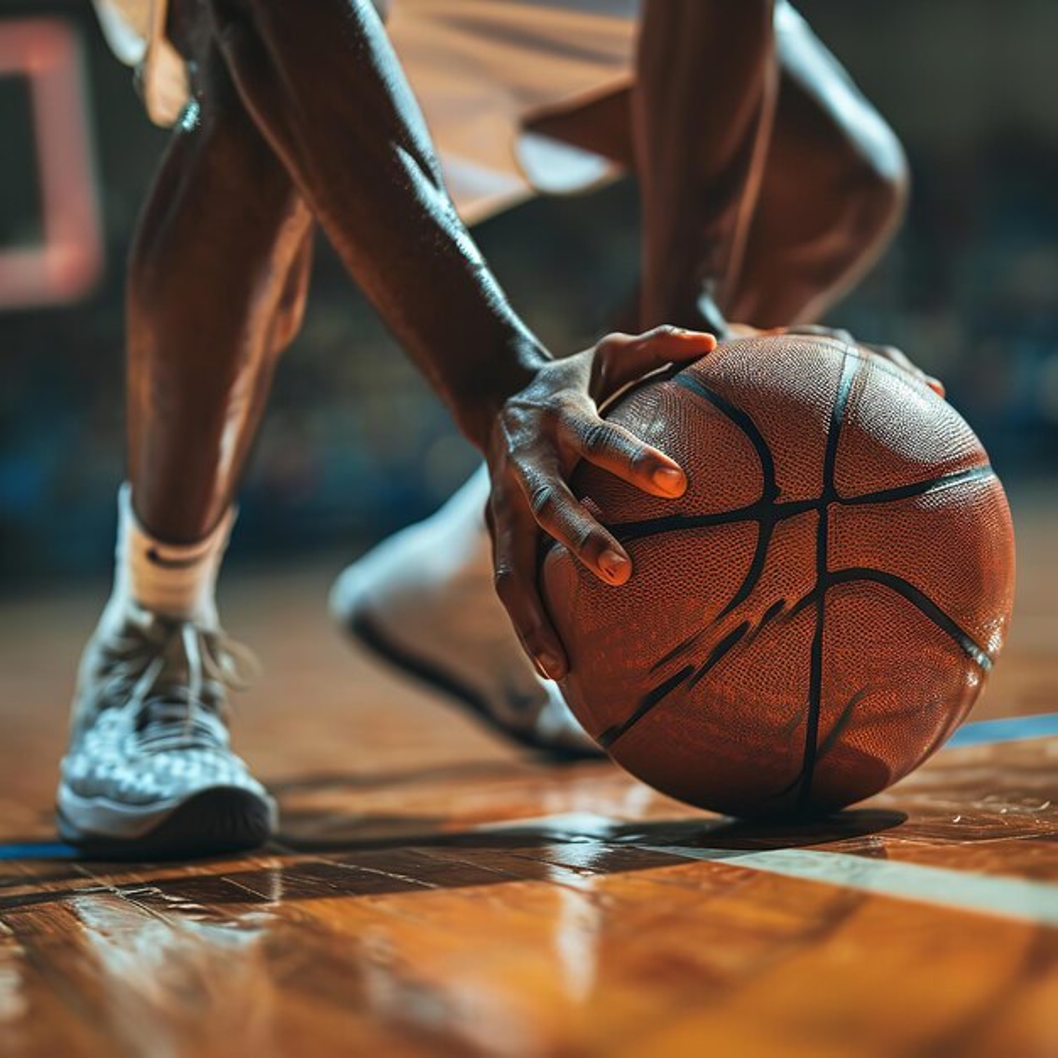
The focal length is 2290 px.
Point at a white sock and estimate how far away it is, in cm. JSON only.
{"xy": [166, 568], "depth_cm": 149.8}
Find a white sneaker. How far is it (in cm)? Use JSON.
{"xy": [455, 622], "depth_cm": 182.4}
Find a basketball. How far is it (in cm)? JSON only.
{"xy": [788, 582], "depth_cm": 115.7}
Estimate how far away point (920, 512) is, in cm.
116.8
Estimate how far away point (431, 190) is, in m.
1.240
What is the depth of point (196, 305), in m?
1.428
